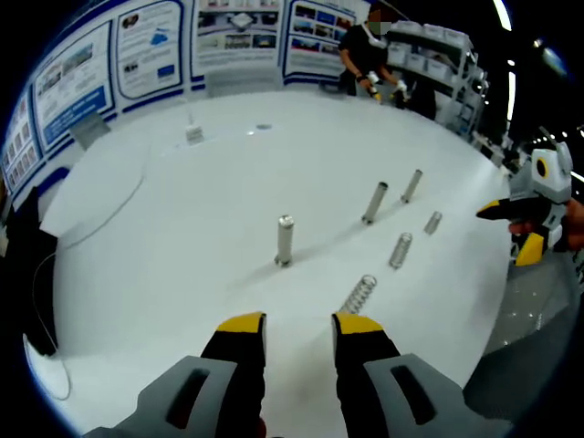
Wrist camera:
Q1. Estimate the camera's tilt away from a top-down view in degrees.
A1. 44

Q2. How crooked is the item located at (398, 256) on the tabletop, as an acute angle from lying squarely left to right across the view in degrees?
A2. 50

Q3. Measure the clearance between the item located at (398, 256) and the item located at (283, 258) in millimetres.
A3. 107

